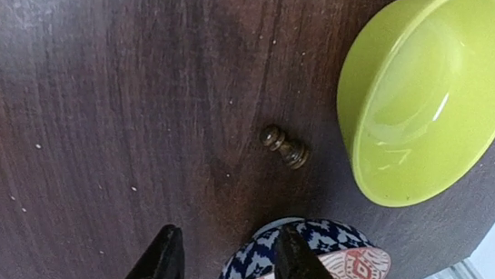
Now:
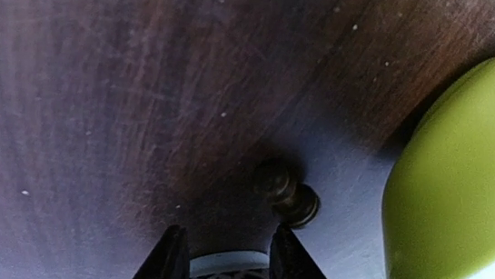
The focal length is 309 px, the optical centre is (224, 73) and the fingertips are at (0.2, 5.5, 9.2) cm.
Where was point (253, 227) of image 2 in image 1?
[284, 189]
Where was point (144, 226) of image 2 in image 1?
[212, 200]
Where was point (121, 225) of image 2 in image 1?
[197, 203]
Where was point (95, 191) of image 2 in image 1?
[177, 172]
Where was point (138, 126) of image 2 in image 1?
[192, 119]
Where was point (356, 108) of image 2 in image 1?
[301, 83]
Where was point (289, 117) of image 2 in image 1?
[265, 96]
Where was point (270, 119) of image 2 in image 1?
[255, 99]
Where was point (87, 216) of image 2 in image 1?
[174, 200]
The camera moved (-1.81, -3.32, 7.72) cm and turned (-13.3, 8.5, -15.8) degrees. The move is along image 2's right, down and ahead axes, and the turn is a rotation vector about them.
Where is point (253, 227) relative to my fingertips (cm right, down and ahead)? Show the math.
Same point in image 1: (284, 189)
Lens distortion: large, but it mostly cancels out here
Without the rotation = (284, 189) rotated by (13.3, -8.5, 15.8) degrees = (214, 117)
Shift in y = 117 - 227 = -110 px
Pixels from centre = 117 - 73 = 44 px
Depth = (focal length · move down - pixels from centre · move ahead) / shift = (309 · (-3.32) - 44 · 7.72) / (-110) = (-1025.88 - 339.68) / (-110) = -1365.56 / (-110) = 12.4 cm
Right of the camera ≈ 1.3 cm
Down from the camera ≈ 6.8 cm
From the fingertips = (right, down, depth) - fingertips = (1.3, 6.8, 12.4) - (0.2, 5.5, 9.2) = (1.1, 1.3, 3.2) cm
Is that point where the fingertips would close? no
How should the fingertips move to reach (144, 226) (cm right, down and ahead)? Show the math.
Same point in image 1: (212, 200)
Lens distortion: large, but it mostly cancels out here
Without the rotation = (212, 200) rotated by (13.3, -8.5, 15.8) degrees = (145, 111)
Shift in y = 111 - 226 = -115 px
Pixels from centre = 111 - 73 = 38 px
Depth = (focal length · move down - pixels from centre · move ahead) / shift = (309 · (-3.32) - 38 · 7.72) / (-115) = (-1025.88 - 293.36) / (-115) = -1319.24 / (-115) = 11.5 cm
Right of the camera ≈ -3.3 cm
Down from the camera ≈ 6.4 cm
From the fingertips = (right, down, depth) - fingertips = (-3.3, 6.4, 11.5) - (0.2, 5.5, 9.2) = (-3.5, 0.9, 2.3) cm
Is that point where the fingertips would close? no
